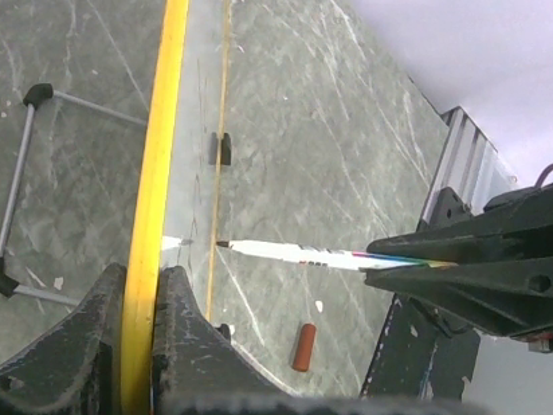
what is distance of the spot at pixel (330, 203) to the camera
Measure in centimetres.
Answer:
58.6 cm
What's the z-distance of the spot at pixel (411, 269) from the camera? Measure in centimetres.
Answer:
30.5 cm
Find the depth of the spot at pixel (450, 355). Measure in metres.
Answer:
0.624 m
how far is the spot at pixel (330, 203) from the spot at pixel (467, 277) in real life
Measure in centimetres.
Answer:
29.9 cm
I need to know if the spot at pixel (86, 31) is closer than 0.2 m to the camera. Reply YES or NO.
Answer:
NO
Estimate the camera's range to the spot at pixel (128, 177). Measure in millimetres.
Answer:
415 mm
